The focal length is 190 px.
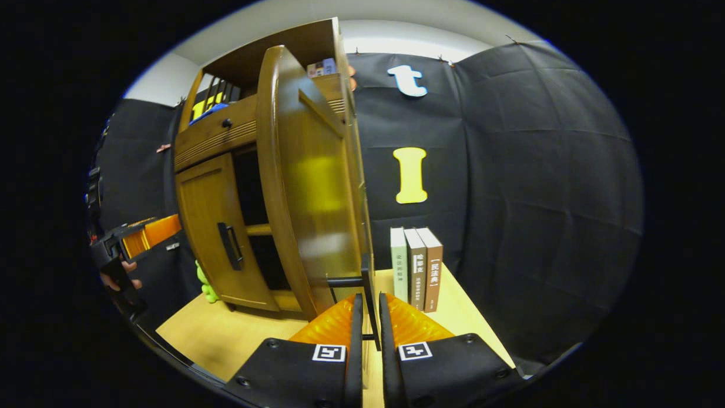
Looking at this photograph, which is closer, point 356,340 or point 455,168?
point 356,340

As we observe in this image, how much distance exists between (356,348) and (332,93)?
44.5 cm

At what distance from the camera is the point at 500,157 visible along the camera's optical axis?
70.6cm

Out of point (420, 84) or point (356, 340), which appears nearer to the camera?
point (356, 340)

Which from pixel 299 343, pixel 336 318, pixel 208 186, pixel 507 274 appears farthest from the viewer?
pixel 507 274

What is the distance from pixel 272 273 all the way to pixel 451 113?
47.35 inches

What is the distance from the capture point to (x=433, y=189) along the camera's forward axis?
3.089 feet

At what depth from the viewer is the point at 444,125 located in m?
0.892

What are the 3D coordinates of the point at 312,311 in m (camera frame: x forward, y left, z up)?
(0.121, 0.040, -0.095)

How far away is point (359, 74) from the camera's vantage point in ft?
2.692

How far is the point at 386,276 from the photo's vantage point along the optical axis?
721 mm

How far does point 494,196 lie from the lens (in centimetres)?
77.6

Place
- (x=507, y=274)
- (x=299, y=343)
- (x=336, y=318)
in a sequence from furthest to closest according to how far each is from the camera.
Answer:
(x=507, y=274) > (x=336, y=318) > (x=299, y=343)

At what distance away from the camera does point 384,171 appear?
912mm

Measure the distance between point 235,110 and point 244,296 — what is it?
0.602 m

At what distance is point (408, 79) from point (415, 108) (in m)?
0.227

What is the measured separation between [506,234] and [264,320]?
1118 mm

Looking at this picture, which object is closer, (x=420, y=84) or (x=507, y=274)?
(x=507, y=274)

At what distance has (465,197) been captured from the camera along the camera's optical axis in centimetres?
95.6

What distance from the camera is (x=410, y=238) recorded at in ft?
1.662

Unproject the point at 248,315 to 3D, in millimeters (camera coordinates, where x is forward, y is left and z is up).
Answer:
(491, 434, -473)

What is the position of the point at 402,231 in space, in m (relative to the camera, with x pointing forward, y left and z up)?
(0.594, -0.131, -0.101)

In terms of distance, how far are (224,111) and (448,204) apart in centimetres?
108.3
